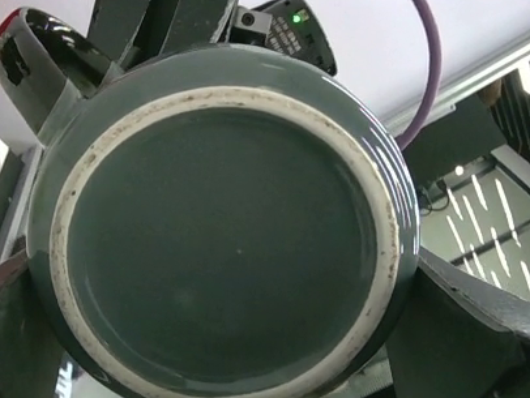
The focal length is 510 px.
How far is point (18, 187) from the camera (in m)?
0.686
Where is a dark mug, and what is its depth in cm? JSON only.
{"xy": [222, 231], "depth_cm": 10.4}
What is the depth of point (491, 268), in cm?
429.1
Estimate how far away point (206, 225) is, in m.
0.104
